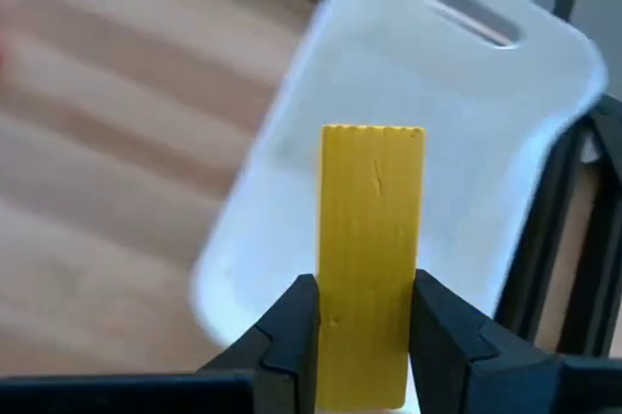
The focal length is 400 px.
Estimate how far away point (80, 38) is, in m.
0.226
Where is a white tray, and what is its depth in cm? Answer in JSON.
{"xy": [392, 68], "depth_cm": 26.2}
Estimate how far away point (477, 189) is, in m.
0.267
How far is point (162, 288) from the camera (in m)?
0.224
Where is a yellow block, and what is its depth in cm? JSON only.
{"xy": [370, 154], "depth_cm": 9.0}
